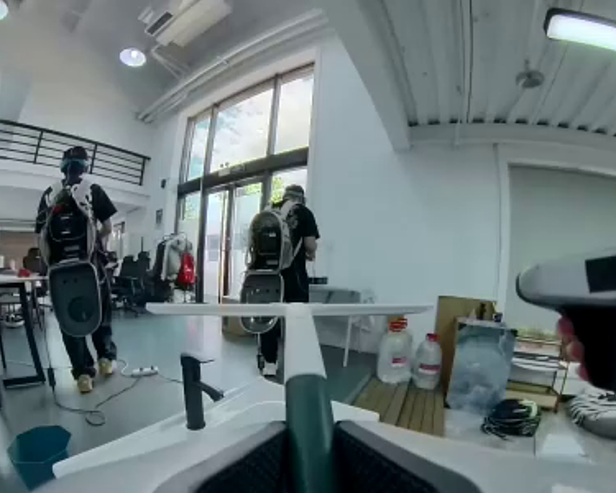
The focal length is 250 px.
the spot at column 495, row 267 camera range (m)	2.15
more distant: the spot at column 216, row 355 or the spot at column 395, row 260	spot at column 395, row 260
range to the spot at column 334, row 268 (m)	2.95
the spot at column 493, row 181 camera range (m)	2.24
distance from camera to the spot at column 184, row 288 (m)	4.13
range to the spot at column 358, row 107 (m)	3.03
line length the spot at column 358, row 107 to the spot at column 184, row 288 (m)	3.95
